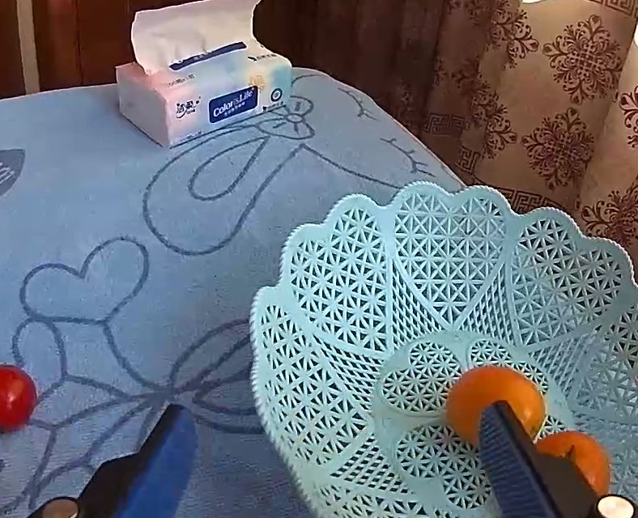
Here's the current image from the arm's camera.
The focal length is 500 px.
Question: Find the depth of the blue-clothed tabletop at (19, 232). (in centimetres) Digits only.
Answer: 27.4

Question: Tell me the distance from the viewpoint to the pale green lattice basket at (400, 265). (in centimetres) Digits only.
Answer: 25.5

Question: Does the tissue pack at (206, 95) lie beyond 80 cm of the camera?
Answer: No

Question: Could you estimate how far the surface at (471, 197) is from the camera in centimetres? Digits only.
Answer: 25.9

Question: Camera distance of the surface at (341, 15) in centimetres? Digits only.
Answer: 100.3

